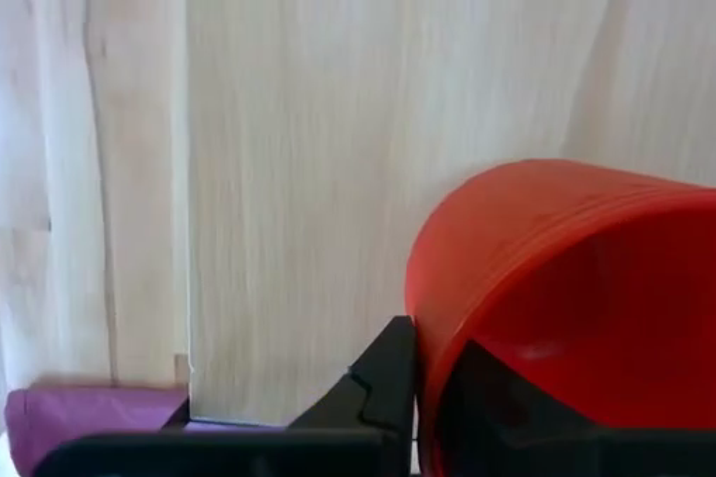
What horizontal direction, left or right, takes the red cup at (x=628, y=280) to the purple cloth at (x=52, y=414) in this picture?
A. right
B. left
B.
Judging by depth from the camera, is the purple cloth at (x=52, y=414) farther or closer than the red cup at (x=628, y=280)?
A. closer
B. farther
B.
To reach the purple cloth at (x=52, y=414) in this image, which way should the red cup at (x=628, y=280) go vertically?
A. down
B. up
A.
